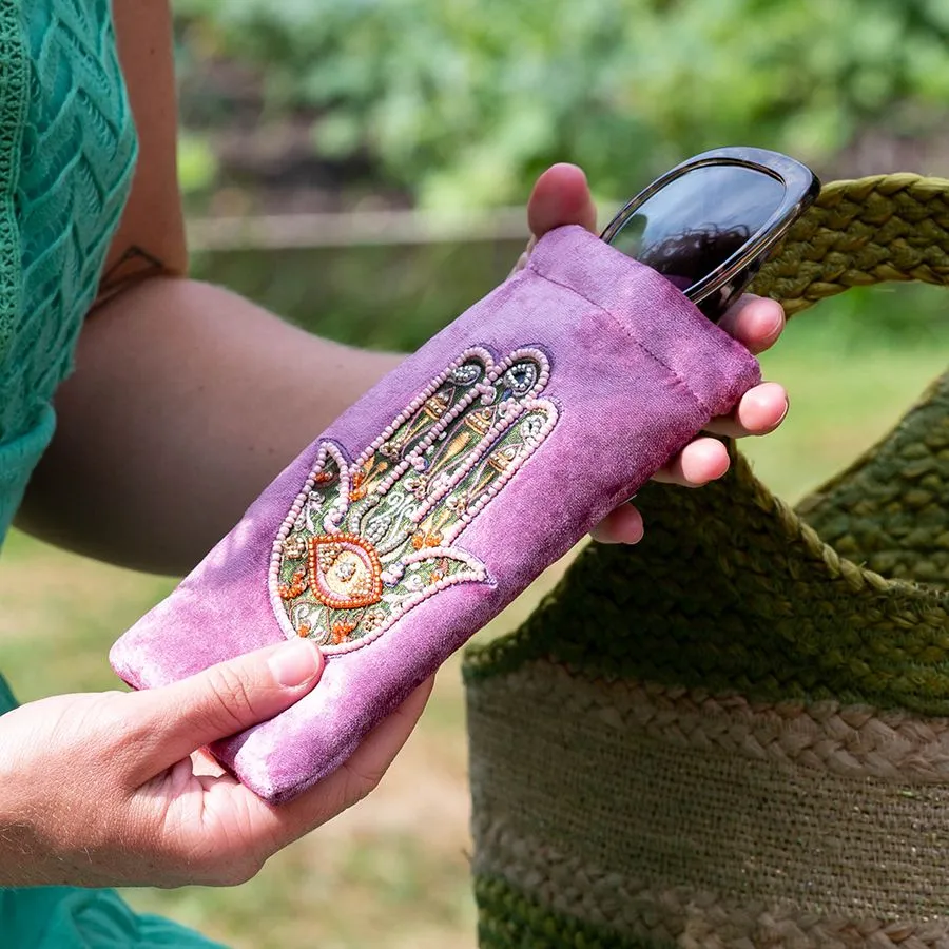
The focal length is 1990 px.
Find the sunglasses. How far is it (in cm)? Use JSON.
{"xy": [714, 221], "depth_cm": 52.1}
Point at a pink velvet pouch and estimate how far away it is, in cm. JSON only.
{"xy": [443, 496], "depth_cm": 51.3}
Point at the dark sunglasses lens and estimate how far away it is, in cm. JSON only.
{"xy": [700, 221], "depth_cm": 52.3}
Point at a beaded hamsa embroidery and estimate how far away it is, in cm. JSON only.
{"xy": [406, 502], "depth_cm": 51.6}
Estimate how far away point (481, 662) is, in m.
0.62
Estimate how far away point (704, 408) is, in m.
0.51
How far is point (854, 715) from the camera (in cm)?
55.0
